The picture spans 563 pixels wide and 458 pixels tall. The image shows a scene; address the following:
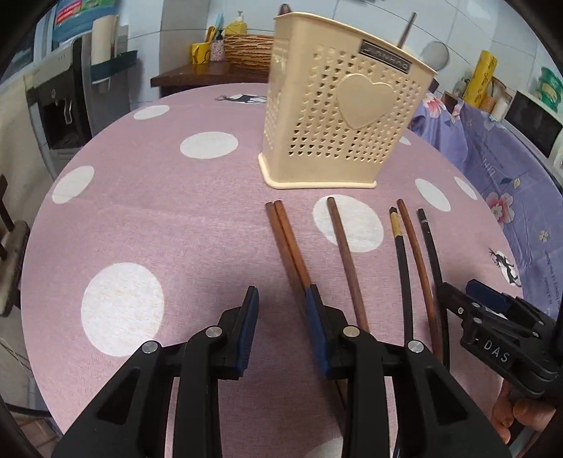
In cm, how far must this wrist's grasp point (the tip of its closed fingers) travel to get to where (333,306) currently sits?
3.8

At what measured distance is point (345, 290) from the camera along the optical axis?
0.477ft

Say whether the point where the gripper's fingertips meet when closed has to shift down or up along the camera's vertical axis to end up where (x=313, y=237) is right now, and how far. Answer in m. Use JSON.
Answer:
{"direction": "up", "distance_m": 0.034}

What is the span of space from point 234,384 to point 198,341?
0.051m

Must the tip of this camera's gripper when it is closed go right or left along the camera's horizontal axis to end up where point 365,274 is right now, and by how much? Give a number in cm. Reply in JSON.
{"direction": "right", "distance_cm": 6.5}

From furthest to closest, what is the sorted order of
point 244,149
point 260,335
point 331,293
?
point 244,149 > point 331,293 > point 260,335

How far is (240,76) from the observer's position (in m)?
0.504

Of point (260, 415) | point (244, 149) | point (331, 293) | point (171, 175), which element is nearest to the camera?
point (260, 415)

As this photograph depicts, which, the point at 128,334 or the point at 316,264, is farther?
the point at 316,264

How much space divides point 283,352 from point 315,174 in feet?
0.509

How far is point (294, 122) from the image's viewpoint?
147 millimetres

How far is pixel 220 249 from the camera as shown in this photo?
149mm

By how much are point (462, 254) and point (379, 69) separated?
0.730 ft

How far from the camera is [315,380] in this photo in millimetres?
105

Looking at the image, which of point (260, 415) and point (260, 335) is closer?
point (260, 415)

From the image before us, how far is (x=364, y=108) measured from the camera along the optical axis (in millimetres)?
143

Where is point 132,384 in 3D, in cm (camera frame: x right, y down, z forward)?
(-4.9, 4.9, 4.5)

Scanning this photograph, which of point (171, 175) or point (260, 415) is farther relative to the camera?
point (171, 175)

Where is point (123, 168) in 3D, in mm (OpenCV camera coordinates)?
(-178, -77, 186)

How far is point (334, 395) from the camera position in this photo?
100mm

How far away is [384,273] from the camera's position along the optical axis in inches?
6.29

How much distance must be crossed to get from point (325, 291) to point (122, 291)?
0.464 feet

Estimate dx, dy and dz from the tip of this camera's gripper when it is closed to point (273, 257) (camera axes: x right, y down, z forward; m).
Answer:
(-0.006, -0.020, 0.022)

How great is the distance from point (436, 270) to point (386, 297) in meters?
0.073

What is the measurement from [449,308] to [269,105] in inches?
9.21

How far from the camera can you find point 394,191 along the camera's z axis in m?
0.237

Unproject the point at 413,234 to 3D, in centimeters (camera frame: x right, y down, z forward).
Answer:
(13.4, -0.2, 19.0)
